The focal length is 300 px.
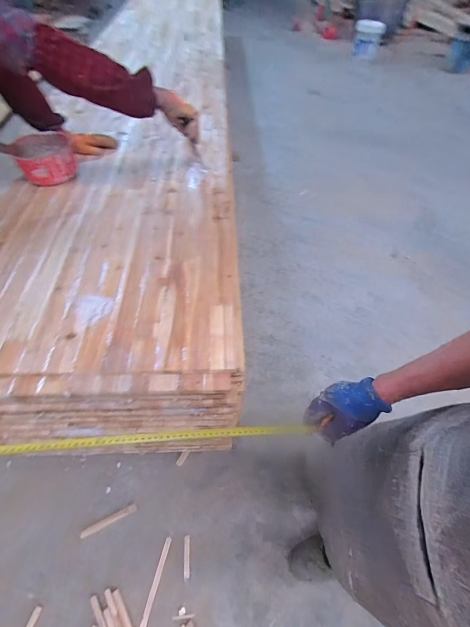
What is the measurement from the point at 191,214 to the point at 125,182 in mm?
347

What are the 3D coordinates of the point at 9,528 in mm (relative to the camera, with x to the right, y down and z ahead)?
(-763, 727, 1032)

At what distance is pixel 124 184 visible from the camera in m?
1.06

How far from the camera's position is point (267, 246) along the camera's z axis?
199.5 centimetres

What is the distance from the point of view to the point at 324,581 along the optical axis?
94.6 cm

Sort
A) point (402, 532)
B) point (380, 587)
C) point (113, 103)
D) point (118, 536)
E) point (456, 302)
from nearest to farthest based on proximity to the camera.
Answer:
1. point (402, 532)
2. point (380, 587)
3. point (113, 103)
4. point (118, 536)
5. point (456, 302)

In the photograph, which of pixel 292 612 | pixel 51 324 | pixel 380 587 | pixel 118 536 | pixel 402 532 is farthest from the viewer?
pixel 118 536

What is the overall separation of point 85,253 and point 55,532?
936 millimetres

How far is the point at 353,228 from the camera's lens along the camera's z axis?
211.1 cm

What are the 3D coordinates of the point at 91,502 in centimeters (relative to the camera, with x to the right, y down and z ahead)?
(-50.9, 66.7, 108.0)

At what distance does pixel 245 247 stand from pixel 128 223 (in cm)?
111.7

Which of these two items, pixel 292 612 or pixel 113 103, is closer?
pixel 113 103

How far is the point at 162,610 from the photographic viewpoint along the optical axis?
3.047 feet

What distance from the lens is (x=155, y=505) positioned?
108.8cm

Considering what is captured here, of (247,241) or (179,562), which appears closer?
(179,562)

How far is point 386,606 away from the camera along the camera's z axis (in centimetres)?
48.3

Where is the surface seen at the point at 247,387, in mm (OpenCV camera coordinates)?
(53, 316, 1310)

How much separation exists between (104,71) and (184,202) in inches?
13.99

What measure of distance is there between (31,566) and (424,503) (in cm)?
121.7

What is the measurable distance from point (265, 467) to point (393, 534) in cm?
73.0

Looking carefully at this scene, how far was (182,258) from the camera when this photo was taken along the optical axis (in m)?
0.82

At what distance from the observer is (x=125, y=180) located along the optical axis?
42.07 inches

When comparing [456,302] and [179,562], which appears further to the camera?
[456,302]
